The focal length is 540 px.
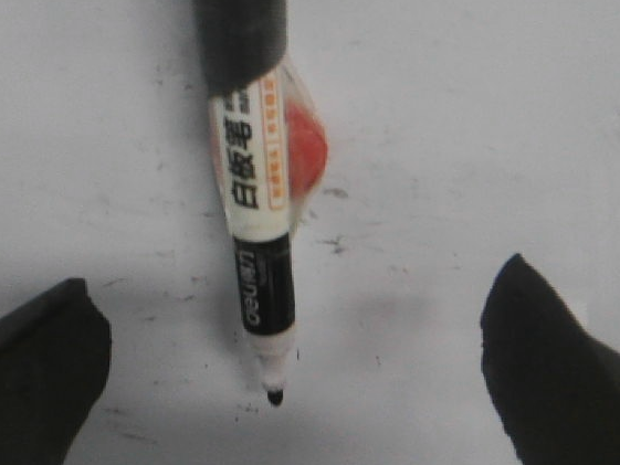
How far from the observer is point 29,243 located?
0.162 meters

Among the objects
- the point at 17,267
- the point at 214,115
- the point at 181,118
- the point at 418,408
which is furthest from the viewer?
the point at 418,408

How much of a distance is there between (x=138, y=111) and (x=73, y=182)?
0.030 m

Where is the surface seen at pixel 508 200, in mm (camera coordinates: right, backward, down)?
(55, -152, -9)

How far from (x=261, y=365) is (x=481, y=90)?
0.308 feet

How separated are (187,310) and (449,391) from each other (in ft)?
0.293

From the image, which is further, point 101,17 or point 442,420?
point 442,420

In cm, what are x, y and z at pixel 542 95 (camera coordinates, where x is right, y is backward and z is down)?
(5.9, -13.8, -3.5)

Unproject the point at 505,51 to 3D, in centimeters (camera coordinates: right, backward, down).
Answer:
(4.8, -13.3, -4.5)

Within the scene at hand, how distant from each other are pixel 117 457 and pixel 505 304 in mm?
162

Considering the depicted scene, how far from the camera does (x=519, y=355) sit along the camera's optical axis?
0.095 metres

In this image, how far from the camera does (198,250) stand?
16.1 cm

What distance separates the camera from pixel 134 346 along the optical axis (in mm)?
179

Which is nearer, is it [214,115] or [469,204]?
[214,115]

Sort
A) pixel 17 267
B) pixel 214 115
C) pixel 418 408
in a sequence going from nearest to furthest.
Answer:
pixel 214 115, pixel 17 267, pixel 418 408

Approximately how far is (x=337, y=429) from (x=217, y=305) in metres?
0.063

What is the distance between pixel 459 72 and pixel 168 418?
0.148 m

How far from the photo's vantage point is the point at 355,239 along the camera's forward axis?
159 mm

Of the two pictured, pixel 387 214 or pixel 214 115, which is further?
pixel 387 214

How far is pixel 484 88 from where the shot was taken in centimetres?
13.8

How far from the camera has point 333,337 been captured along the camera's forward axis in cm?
17.5

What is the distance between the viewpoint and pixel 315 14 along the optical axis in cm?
13.0

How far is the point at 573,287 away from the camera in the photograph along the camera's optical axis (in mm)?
165
